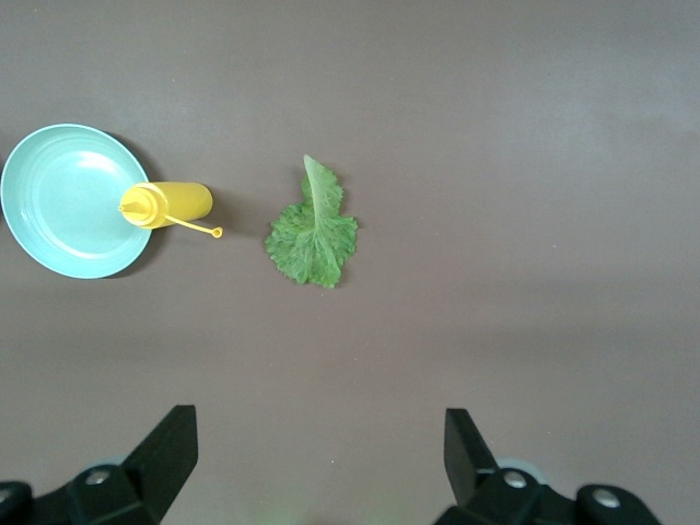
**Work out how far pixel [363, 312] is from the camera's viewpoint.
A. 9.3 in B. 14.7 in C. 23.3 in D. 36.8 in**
C

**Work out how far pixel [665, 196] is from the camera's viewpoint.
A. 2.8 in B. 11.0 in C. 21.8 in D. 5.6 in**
C

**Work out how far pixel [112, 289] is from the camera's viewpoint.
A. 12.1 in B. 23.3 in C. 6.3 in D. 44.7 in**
B

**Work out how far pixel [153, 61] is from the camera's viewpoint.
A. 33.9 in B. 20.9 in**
B

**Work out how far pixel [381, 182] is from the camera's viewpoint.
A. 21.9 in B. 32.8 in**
A

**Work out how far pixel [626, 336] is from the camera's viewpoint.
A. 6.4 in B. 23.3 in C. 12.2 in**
B

